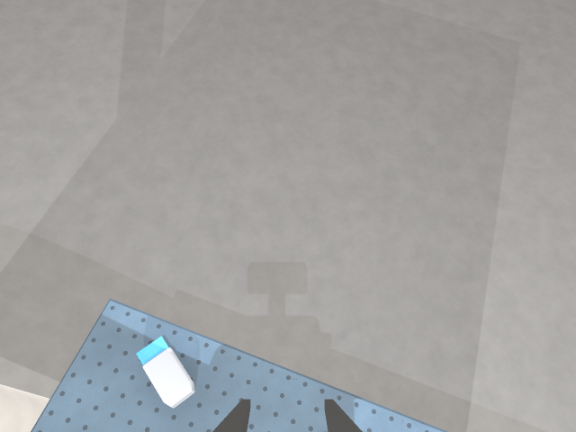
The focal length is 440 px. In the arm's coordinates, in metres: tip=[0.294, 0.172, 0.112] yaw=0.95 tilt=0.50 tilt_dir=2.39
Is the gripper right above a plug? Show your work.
Plug: at (166, 373)
Going straight down, the gripper lands at: (269, 430)
Error right in the picture ≈ -0.081 m
Error up in the picture ≈ 0.038 m
Picture right, in the arm's axes = (cos(yaw), sin(yaw)) = (cos(0.95), sin(0.95)) = (0.582, 0.813)
Picture up, in the arm's axes = (-sin(yaw), cos(yaw)) = (-0.813, 0.582)
Move = error right × picture right + error up × picture up = -0.081 × (0.582, 0.813) + 0.038 × (-0.813, 0.582) = (-0.078, -0.044) m
New position = tip + move = (0.294, 0.172) + (-0.078, -0.044) = (0.216, 0.128) m
Length of the move = √((-0.078)² + (-0.044)²) = 0.090 m
Lined up (within 0.02 m)? 0.090 ≥ 0.02, so no
